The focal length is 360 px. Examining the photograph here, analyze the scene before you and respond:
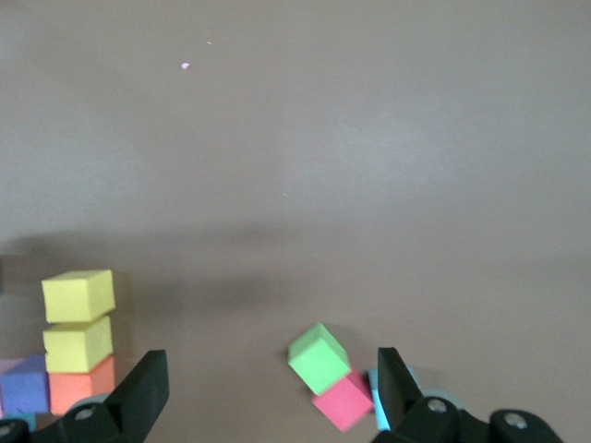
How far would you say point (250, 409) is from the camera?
55.2 cm

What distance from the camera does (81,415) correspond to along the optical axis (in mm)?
101

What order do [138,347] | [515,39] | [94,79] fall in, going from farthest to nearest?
[138,347], [94,79], [515,39]

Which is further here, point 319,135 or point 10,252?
point 10,252

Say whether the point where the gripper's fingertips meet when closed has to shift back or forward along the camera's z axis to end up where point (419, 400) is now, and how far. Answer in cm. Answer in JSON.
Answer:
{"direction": "back", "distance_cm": 5.2}

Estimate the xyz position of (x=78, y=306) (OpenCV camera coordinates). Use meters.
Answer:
(-0.300, 0.115, 0.486)

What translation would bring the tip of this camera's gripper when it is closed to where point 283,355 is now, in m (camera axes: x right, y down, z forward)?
(-0.010, 0.142, 0.377)

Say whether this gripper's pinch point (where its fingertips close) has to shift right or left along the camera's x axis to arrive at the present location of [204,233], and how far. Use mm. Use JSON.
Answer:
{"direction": "left", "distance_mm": 127}

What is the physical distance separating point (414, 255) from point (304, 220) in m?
0.167

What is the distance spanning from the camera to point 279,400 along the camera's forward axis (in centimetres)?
54.8

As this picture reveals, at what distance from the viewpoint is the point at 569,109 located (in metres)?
0.489

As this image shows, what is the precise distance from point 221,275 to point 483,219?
39.0cm

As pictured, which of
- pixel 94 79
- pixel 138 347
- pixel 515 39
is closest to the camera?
pixel 515 39

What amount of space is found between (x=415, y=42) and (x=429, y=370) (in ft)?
1.555

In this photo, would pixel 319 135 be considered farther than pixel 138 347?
No

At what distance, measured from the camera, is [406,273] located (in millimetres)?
520

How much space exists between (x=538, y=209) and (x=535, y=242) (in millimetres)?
48

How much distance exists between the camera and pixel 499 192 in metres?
0.503

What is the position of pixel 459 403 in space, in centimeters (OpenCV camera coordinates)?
(23.0, 25.7, 50.4)

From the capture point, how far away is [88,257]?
1.781 feet

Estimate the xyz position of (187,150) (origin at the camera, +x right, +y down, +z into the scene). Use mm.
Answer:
(-160, -105, 520)

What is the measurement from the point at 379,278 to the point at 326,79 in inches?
11.58

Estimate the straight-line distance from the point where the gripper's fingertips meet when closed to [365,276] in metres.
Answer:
0.376

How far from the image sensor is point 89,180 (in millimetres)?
531

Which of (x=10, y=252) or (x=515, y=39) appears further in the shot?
(x=10, y=252)

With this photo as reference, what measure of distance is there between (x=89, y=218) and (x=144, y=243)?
93mm

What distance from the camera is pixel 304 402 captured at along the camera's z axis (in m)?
0.546
